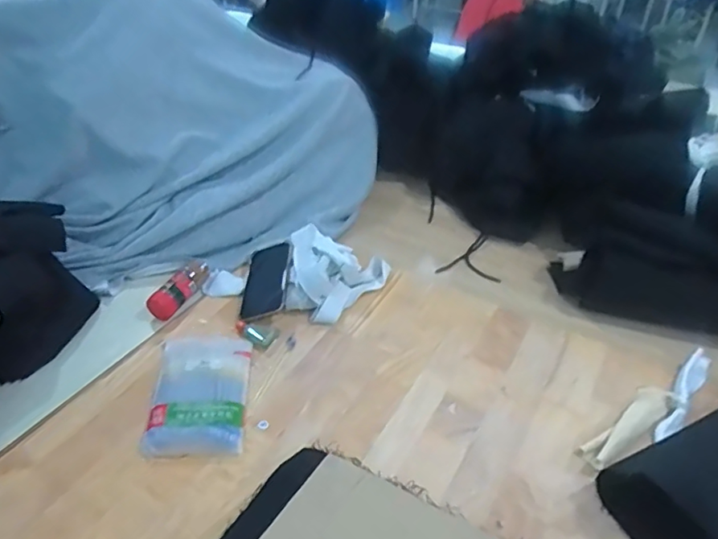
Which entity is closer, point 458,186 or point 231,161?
point 231,161

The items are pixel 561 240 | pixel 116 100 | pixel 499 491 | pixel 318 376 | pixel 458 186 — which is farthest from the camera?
pixel 458 186

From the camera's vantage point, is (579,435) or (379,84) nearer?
(579,435)

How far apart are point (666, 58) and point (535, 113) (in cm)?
162.9

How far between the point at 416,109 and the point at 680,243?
565 mm

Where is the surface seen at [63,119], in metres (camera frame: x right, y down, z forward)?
(-0.454, -0.230, 0.817)

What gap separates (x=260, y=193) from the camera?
0.923m

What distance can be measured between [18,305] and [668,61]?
8.184ft

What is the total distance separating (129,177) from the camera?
869mm

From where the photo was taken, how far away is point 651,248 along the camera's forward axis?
0.777 metres

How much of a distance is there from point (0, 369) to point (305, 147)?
56.2 cm

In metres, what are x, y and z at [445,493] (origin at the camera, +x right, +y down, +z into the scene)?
(0.091, 0.238, 0.582)

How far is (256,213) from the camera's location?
36.37 inches

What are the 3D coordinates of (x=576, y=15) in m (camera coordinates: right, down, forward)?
(0.388, -0.454, 1.005)

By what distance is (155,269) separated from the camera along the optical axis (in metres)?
0.847

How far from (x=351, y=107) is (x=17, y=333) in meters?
0.654

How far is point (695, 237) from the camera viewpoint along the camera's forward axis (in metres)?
0.752

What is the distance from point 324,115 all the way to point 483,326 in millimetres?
456

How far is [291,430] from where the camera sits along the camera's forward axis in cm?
63.2

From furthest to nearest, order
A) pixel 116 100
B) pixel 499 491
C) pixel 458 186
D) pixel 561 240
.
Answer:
pixel 458 186
pixel 561 240
pixel 116 100
pixel 499 491

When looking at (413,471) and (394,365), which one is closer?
(413,471)

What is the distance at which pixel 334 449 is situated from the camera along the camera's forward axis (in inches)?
23.90

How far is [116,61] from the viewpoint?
86.5 centimetres
